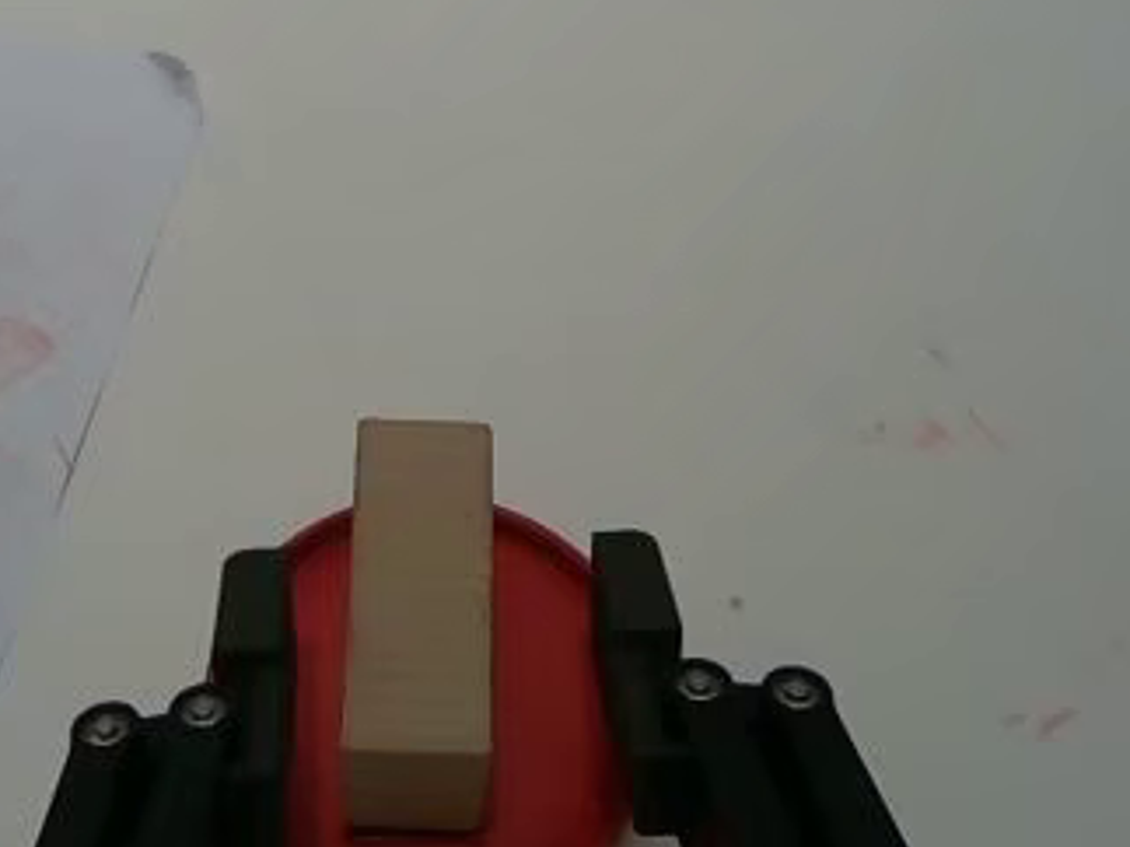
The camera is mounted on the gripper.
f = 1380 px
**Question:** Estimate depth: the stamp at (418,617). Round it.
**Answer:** Approximately 16 centimetres.

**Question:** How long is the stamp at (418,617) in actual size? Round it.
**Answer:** Roughly 5 centimetres at its longest.

